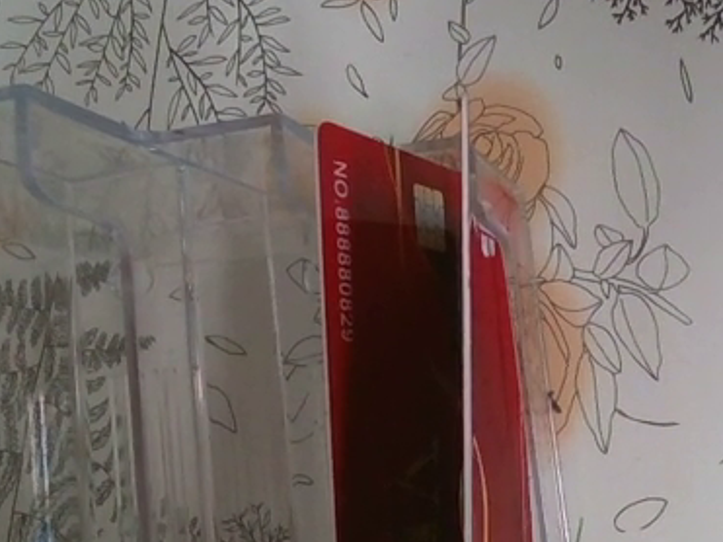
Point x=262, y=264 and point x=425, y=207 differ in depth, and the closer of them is point x=425, y=207.
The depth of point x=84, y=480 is 17.4 cm.
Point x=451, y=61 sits 16.5 cm from the camera.
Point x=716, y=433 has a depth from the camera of 13.6 cm.
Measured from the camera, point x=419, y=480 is 10.7 cm away.
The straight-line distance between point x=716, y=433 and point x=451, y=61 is 9.4 cm.
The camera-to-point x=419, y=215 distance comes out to 12.5 cm.
